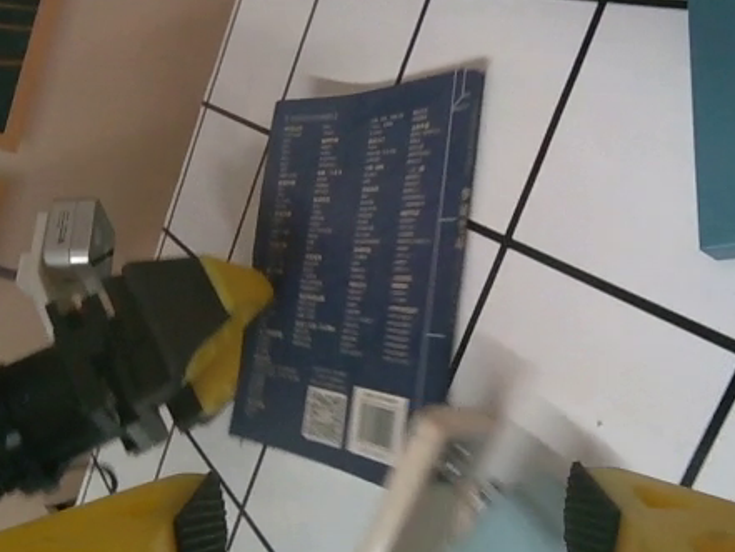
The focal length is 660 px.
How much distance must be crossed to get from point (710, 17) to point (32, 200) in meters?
0.46

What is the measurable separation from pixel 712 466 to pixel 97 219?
11.83 inches

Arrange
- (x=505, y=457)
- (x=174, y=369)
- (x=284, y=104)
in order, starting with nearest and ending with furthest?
1. (x=505, y=457)
2. (x=174, y=369)
3. (x=284, y=104)

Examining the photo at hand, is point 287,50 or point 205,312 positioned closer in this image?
point 205,312

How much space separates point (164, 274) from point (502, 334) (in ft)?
0.52

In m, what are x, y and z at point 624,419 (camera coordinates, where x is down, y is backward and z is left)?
(0.048, -0.219, -0.086)

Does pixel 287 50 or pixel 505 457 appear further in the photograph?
pixel 287 50

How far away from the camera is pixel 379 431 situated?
0.969ft

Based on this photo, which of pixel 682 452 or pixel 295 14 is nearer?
pixel 682 452

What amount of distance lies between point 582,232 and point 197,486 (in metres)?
0.19

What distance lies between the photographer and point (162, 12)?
48.4 cm

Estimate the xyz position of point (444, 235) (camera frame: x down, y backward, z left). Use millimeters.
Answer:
(-17, -283, -33)

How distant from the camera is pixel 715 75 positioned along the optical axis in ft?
0.65

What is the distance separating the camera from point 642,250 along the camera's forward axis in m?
0.22

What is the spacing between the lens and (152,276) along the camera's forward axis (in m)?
0.30

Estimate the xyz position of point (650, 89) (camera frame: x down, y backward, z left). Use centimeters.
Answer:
(-6.6, -22.7, -10.0)

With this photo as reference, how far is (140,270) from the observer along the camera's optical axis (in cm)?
30.4

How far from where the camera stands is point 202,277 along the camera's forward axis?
1.028 feet

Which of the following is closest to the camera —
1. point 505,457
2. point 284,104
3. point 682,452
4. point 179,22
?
point 682,452

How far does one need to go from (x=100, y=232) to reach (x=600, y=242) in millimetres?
253

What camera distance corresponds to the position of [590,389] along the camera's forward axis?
0.23 m

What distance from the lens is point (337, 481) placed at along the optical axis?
0.32 metres

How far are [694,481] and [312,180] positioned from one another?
8.92 inches
